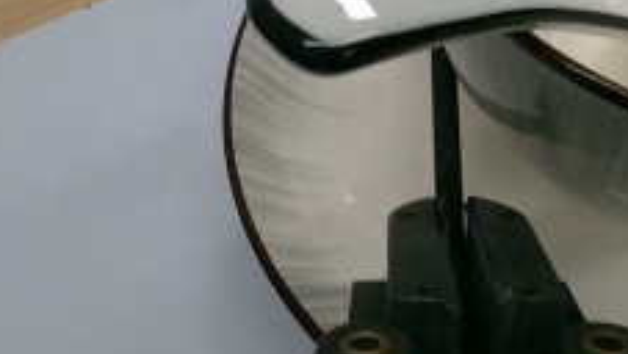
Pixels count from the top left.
[INFO] the white spoon located at <468, 1> depth value (centimetres): 6.8
[INFO] the surface at <266, 336> depth value (centimetres): 13.9
[INFO] the surface at <112, 347> depth value (centimetres): 14.7
[INFO] the surface at <623, 189> depth value (centimetres): 8.4
[INFO] the surface at <361, 347> depth value (centimetres): 6.8
[INFO] the surface at <300, 280> depth value (centimetres): 11.3
